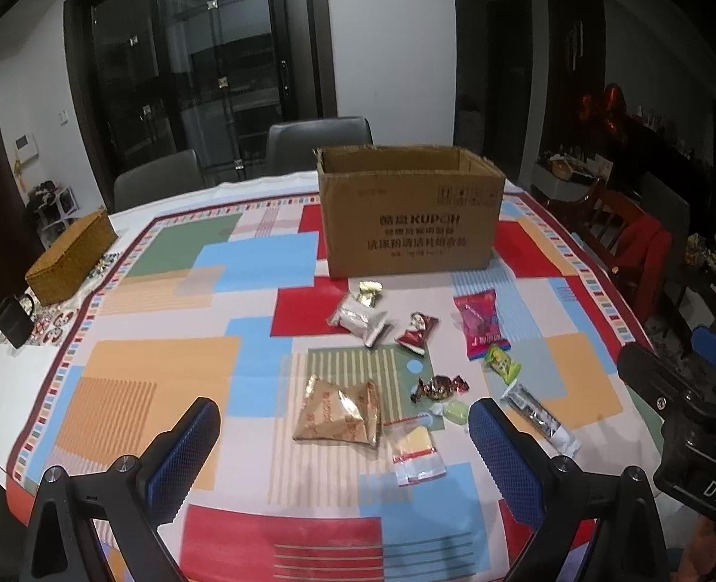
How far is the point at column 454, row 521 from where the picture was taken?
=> Around 18.6 centimetres
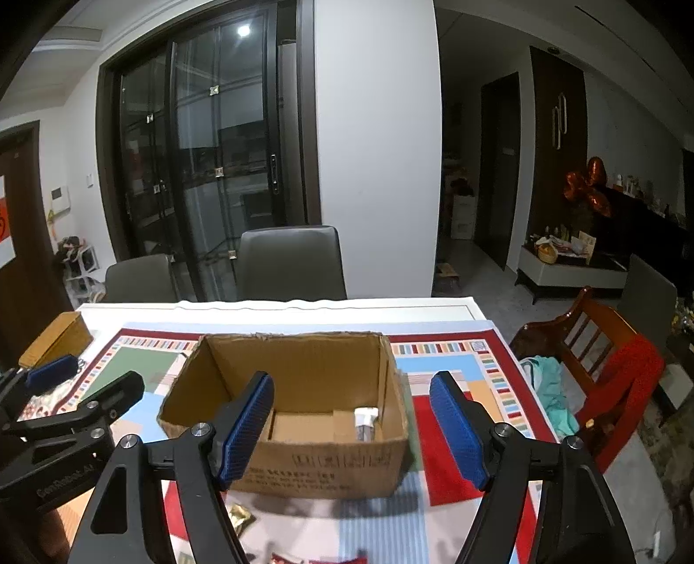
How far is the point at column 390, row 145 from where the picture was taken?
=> Around 117.0 centimetres
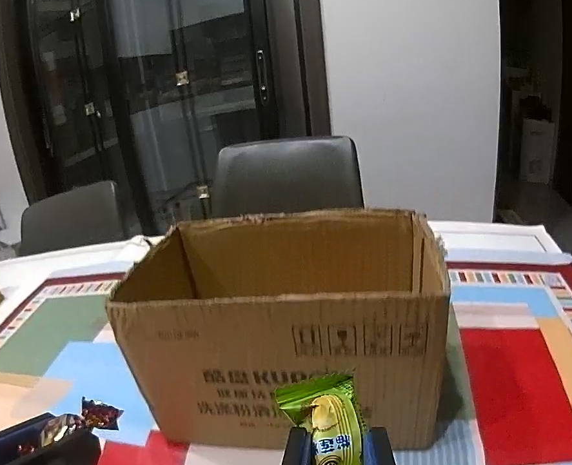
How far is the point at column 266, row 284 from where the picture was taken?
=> Around 39.2 centimetres
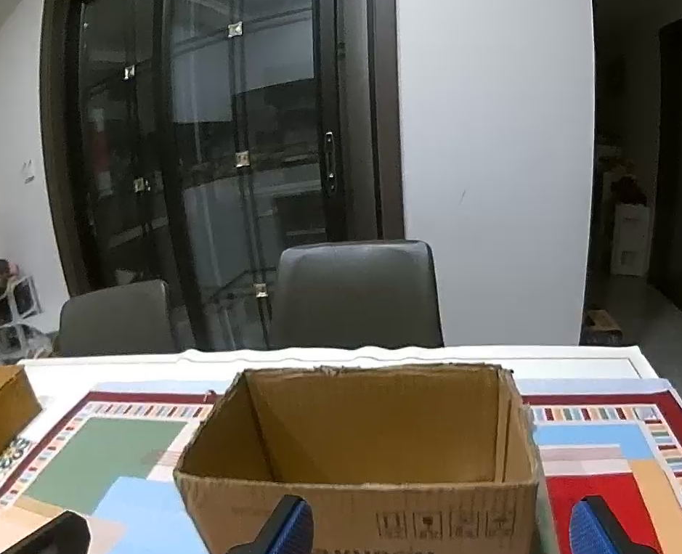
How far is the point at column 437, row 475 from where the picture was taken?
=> Around 38.1 centimetres
